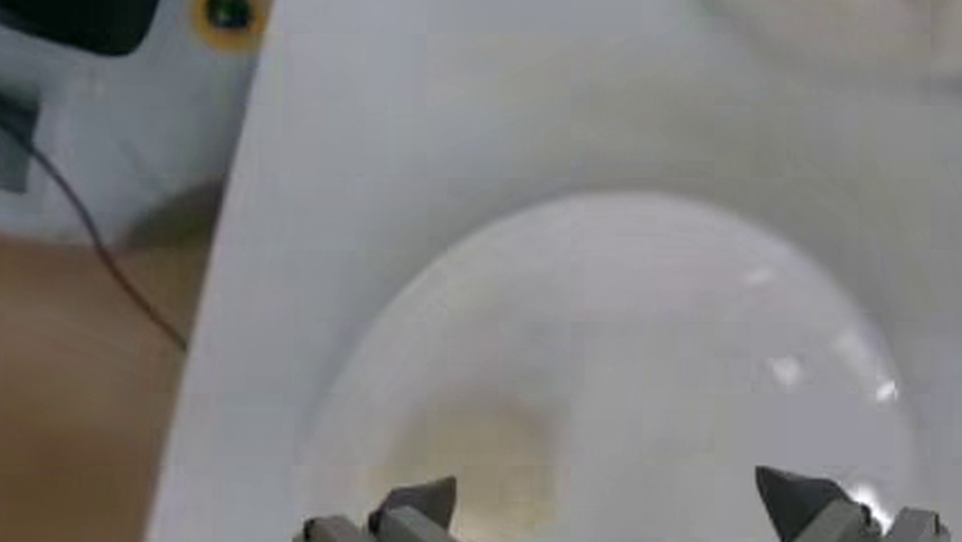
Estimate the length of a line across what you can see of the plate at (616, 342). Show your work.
Real size ≈ 28.2 cm
Edges: (340, 374), (895, 374)
Size in the image = 895 − 340 = 555 px
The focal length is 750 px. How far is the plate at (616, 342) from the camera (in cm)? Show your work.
Distance from the camera = focal length × real size ÷ size in the image = 750 × 28.2 ÷ 555 = 38.1 cm
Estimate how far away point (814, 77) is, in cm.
40.8
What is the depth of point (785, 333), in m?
0.391
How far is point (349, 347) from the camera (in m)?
0.364
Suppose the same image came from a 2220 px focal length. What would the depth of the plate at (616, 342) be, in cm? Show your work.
Distance from the camera = focal length × real size ÷ size in the image = 2220 × 28.2 ÷ 555 = 112.8 cm
